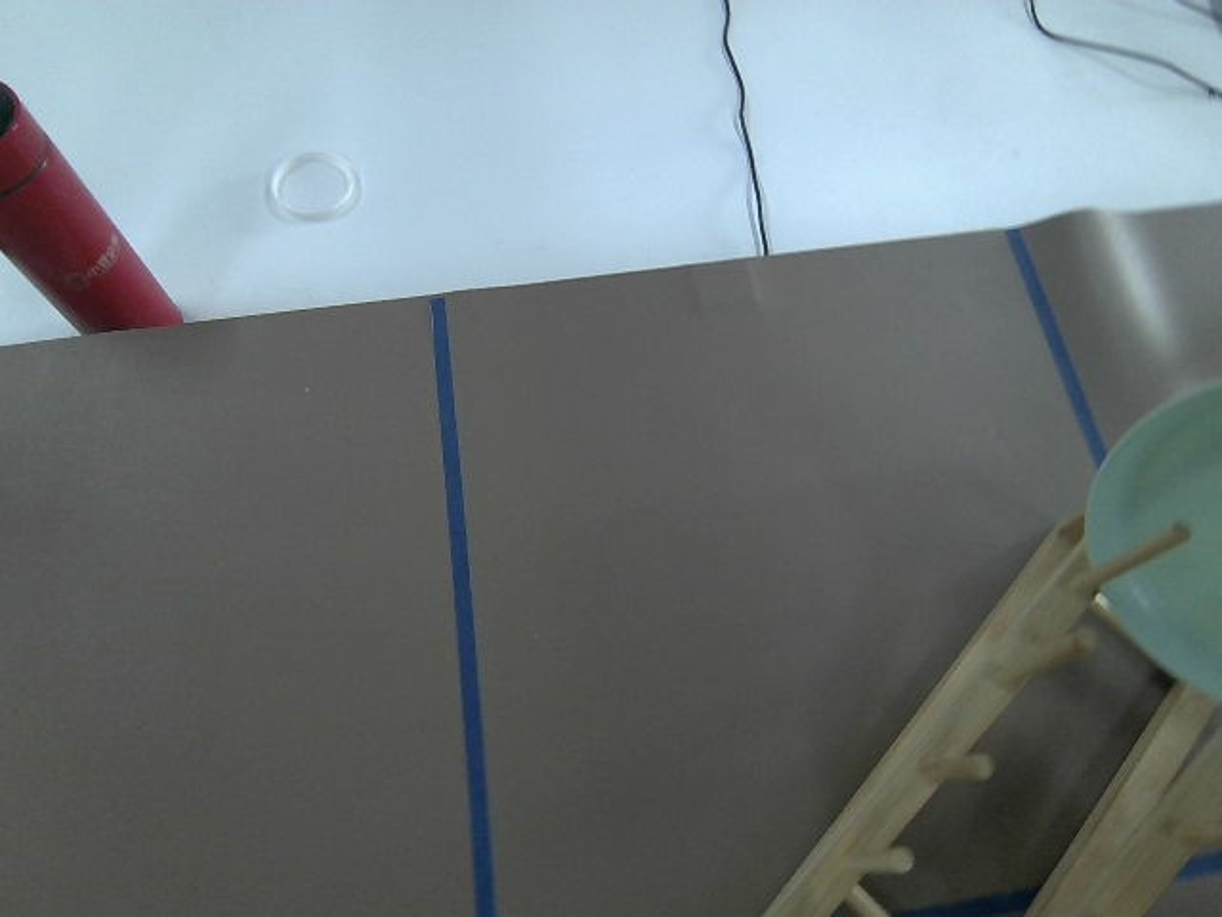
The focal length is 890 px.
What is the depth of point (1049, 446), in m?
0.562
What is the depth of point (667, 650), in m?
0.504
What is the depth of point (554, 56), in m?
0.783
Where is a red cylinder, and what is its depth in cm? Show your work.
Location: (58, 234)
Opposite edges: (14, 260), (95, 199)
Span in pixels = √((95 - 14)² + (260 - 199)²) = 101 px
Physical span ≈ 5.9 cm
Depth = focal length × physical span / span in pixels = 890 × 5.9 / 101 = 52.0 cm
